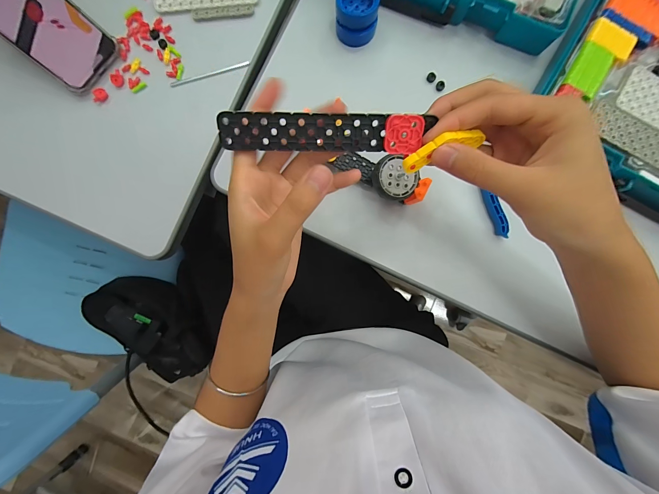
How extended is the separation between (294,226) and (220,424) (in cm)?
23.8

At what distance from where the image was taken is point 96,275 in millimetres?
662

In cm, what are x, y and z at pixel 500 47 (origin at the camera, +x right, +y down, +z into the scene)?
(20.7, -24.2, 35.4)

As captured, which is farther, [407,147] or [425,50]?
[425,50]

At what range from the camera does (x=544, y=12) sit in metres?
0.32

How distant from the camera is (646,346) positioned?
0.24m

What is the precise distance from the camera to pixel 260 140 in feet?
0.68

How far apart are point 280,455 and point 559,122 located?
0.885 feet

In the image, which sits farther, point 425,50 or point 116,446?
point 116,446

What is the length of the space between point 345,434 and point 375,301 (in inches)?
11.92

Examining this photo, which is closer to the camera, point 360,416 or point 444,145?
point 444,145

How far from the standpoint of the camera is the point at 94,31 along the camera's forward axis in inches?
13.48

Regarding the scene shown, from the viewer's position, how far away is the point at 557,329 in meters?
0.33

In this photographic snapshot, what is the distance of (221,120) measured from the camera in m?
0.20

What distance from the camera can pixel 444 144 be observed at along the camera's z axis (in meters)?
0.19

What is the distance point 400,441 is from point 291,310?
25.7cm

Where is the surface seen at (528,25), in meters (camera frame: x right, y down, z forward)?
(0.220, -0.245, 0.322)

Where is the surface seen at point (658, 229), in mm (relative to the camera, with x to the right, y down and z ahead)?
(397, -21, 352)

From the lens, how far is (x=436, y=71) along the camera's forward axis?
13.85 inches

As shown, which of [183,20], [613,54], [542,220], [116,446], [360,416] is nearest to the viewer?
[542,220]

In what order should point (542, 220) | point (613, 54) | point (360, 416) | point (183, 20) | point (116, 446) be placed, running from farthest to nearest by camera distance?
point (116, 446)
point (183, 20)
point (613, 54)
point (360, 416)
point (542, 220)

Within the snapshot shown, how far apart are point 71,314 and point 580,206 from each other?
35.76 inches

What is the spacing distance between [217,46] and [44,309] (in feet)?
2.31
